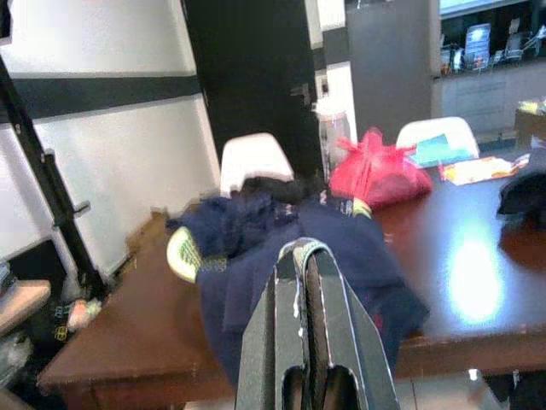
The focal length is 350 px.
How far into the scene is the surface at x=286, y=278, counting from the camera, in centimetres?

8.9

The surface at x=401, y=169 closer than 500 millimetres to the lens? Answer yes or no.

No.

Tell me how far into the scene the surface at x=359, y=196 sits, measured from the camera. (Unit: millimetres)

723

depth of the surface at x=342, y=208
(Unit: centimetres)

50.6

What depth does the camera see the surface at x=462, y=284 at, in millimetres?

456

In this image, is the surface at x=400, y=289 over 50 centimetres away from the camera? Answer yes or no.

No.

